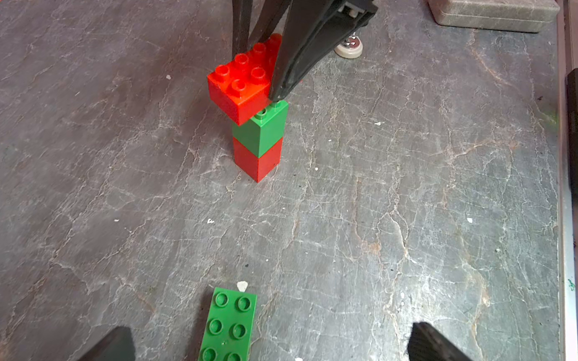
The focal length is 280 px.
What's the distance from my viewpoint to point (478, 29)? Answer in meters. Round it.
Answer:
about 0.44 meters
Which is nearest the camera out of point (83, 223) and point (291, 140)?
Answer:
point (83, 223)
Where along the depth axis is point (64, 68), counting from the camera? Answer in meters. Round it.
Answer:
about 0.31 meters
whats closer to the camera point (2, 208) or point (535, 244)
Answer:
point (2, 208)
